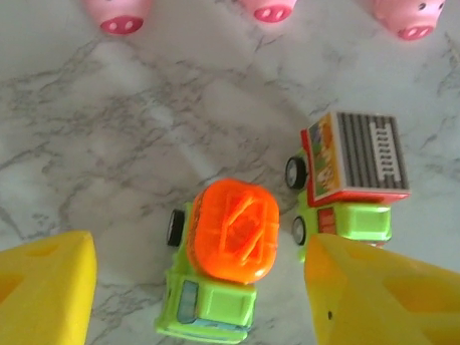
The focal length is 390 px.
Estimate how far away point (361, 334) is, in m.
0.065
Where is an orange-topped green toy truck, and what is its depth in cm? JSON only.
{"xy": [224, 233], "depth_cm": 11.1}
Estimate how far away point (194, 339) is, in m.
0.128
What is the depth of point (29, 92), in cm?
15.5
